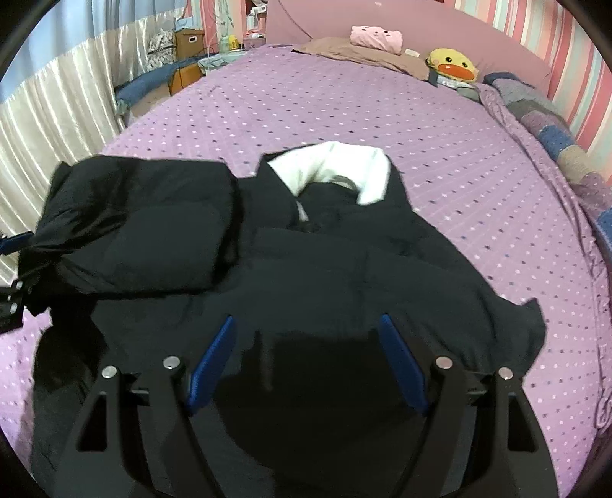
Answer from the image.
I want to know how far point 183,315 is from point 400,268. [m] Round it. 0.19
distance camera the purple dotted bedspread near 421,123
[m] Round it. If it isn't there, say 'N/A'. 0.48
